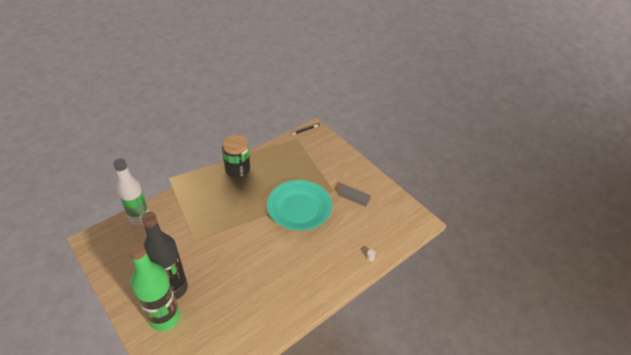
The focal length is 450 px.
Q1. From where this photo was taken, how far away is the bottle seen at x=130, y=193? Answer in m.
A1. 1.22 meters.

Q2. How far does the jar seen at x=236, y=156 sit from the bottle seen at x=130, y=193? Answer in m.
A2. 0.33 meters.

Q3. Work out how far the jar seen at x=236, y=156 is from the camera's viewpoint. Answer in m.
A3. 1.39 meters.

Q4. How much depth separates point x=213, y=286 from point x=317, y=124? Answer in m.
A4. 0.46 meters.

Q5. 1.9 meters: is point x=489, y=149 farther than that from the camera?
A5. Yes.

